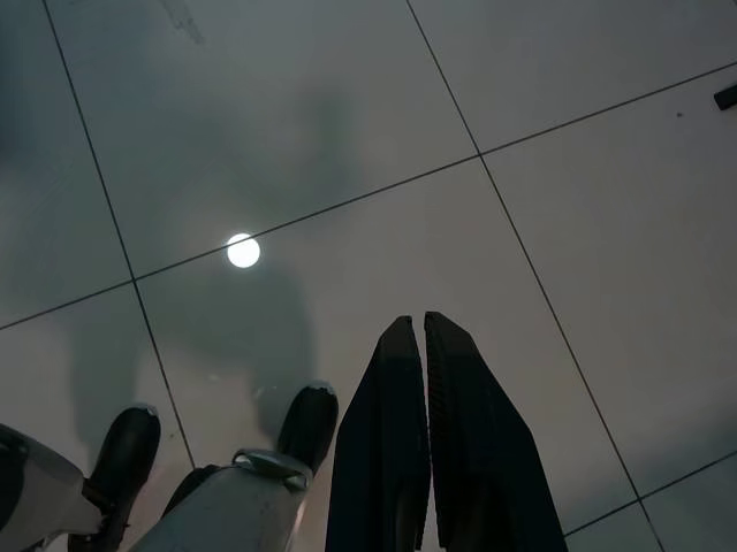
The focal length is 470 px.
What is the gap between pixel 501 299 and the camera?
0.72m

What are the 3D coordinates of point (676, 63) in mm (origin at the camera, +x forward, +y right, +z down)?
(854, 569, -389)

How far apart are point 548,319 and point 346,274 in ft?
1.05

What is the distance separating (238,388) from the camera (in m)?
0.67

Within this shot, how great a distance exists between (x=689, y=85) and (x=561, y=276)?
1.530 feet

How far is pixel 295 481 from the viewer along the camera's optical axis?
13.78 inches

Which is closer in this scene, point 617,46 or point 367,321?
point 367,321

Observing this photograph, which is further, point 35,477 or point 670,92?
point 670,92

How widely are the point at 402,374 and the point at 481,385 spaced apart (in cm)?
1.4

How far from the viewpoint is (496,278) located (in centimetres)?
72.4

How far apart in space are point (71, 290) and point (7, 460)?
1.209 ft

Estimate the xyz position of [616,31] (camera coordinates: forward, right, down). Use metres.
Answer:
(0.855, 0.459, -0.449)

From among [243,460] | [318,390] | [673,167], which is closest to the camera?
[243,460]

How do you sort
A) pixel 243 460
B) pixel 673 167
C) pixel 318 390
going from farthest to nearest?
pixel 673 167, pixel 318 390, pixel 243 460

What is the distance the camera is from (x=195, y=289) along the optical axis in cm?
68.6

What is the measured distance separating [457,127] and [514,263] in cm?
24.4

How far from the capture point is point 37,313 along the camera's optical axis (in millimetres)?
666

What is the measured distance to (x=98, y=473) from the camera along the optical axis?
0.60 m

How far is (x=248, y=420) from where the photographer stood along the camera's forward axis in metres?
0.66

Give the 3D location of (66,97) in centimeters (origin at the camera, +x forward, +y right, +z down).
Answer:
(73.7, -48.3, -28.2)

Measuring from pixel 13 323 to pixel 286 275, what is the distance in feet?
1.29

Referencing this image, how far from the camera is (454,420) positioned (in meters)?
0.07

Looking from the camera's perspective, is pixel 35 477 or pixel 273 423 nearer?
pixel 35 477
